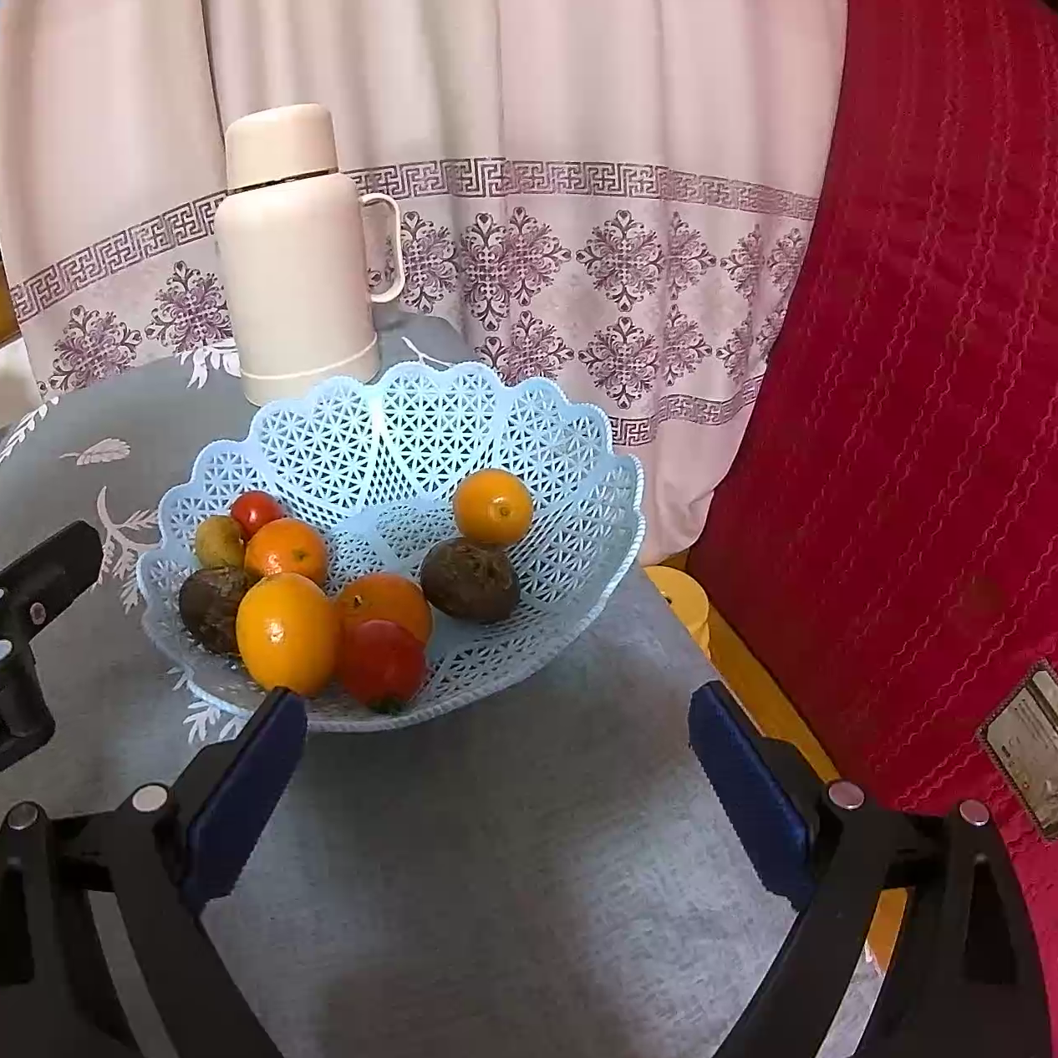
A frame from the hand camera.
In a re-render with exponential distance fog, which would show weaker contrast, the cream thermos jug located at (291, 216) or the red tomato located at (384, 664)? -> the cream thermos jug
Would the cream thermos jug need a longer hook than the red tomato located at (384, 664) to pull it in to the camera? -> yes
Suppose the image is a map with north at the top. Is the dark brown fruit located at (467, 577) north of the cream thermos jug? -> no
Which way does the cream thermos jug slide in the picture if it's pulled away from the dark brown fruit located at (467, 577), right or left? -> left
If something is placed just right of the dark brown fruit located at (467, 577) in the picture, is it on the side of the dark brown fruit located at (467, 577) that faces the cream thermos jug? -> no
